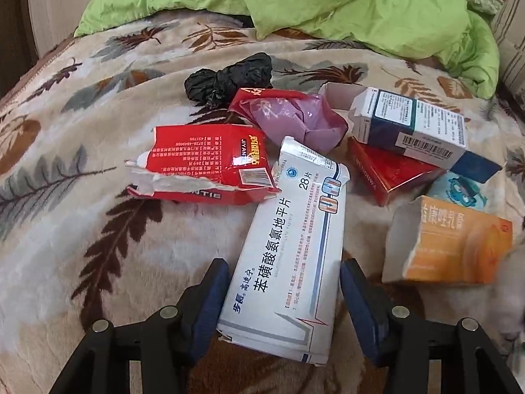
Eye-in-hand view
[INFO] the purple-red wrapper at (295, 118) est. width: 3.1 cm.
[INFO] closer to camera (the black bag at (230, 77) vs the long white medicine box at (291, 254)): The long white medicine box.
